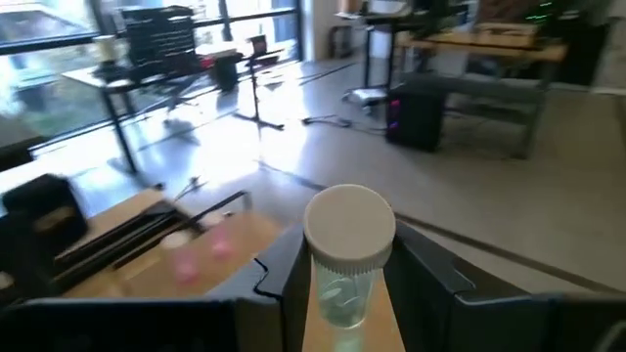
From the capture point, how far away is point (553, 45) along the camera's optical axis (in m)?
2.29

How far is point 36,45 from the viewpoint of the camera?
2693 mm

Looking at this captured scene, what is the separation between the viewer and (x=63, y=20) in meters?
2.76

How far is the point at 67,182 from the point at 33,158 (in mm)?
775

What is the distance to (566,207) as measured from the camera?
2.06m

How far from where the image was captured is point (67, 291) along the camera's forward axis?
550 mm

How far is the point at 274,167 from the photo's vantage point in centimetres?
253.4

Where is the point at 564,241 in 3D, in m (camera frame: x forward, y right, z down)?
(1.812, 1.420, 0.373)

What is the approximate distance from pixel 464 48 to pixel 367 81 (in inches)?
60.67

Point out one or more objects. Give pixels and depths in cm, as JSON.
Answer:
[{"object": "pale green bottle", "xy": [343, 292], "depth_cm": 9.8}, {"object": "white cap", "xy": [349, 230], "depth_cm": 8.6}]

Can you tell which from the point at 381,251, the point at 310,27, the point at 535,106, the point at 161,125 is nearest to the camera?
the point at 381,251

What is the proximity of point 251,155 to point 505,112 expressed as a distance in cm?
225.1

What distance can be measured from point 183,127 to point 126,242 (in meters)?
2.86

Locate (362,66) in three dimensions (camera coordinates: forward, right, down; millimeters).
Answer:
(5015, 692, -1732)

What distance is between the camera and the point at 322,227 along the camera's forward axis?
0.09 meters

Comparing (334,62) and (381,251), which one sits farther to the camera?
(334,62)

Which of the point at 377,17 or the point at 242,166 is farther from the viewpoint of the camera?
the point at 377,17

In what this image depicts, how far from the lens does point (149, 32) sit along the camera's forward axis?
199.4 cm
